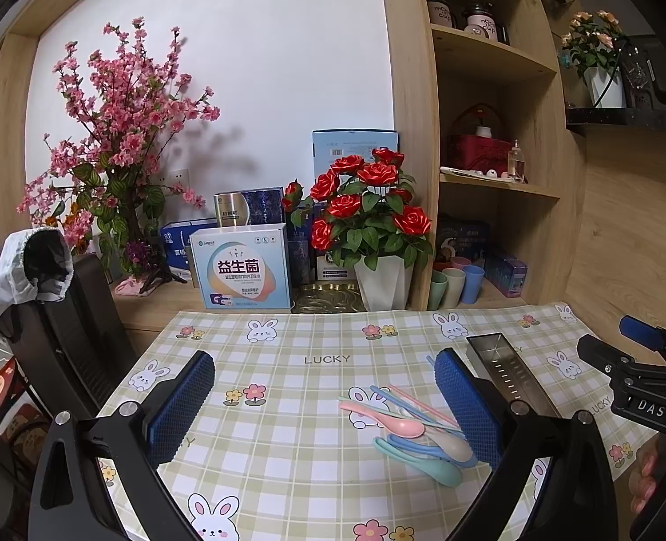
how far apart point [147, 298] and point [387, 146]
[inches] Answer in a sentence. A straight line from point [147, 298] to point [387, 146] would be 38.8 inches long.
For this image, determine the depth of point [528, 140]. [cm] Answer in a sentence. Point [528, 140] appears at a camera distance of 64.1 centimetres.
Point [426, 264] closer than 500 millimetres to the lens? No
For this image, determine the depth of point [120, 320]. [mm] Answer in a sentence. Point [120, 320] has a depth from the camera of 695 millimetres.
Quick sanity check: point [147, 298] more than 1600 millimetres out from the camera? No
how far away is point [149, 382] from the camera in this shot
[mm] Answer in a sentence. The depth of point [149, 382] is 433 millimetres.
